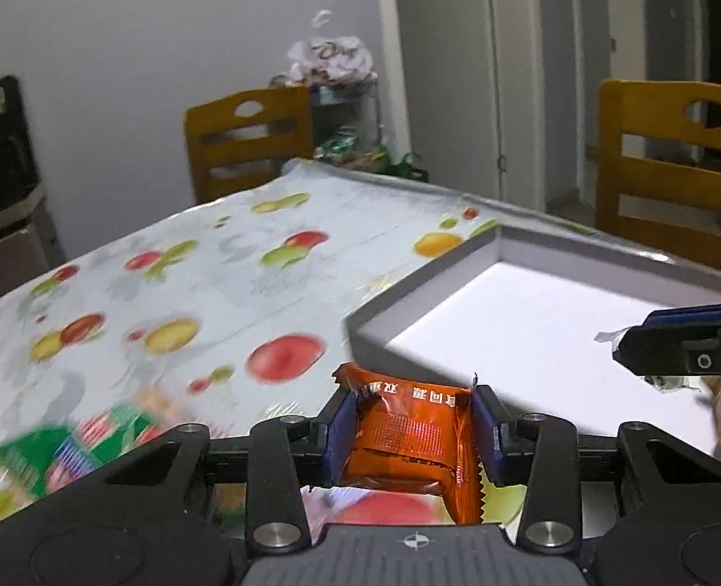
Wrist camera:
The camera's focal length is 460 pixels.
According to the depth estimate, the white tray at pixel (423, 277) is 35.2 cm from the camera.
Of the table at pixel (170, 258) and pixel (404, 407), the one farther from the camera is the table at pixel (170, 258).
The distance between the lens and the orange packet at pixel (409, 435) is 13.5 cm.
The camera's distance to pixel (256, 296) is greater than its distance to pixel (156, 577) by 39.3 cm.
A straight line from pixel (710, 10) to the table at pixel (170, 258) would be 429.3 cm long.
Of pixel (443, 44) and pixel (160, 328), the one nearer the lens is pixel (160, 328).
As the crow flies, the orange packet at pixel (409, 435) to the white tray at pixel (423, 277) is 22.6 cm.
